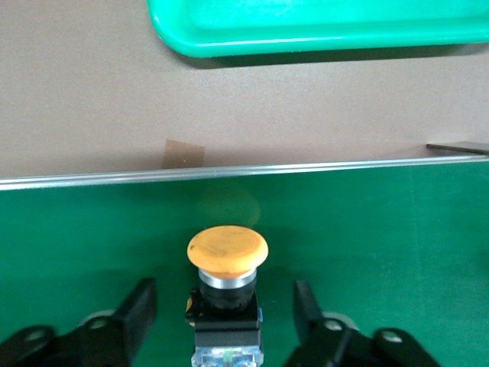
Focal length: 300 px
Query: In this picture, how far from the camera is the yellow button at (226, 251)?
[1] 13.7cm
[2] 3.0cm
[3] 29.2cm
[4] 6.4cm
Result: [1] 13.7cm
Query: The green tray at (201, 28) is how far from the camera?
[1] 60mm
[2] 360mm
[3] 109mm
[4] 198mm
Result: [4] 198mm
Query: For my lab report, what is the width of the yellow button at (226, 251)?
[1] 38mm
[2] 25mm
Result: [1] 38mm
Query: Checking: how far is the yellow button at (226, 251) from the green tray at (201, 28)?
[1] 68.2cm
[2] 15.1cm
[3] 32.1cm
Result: [2] 15.1cm
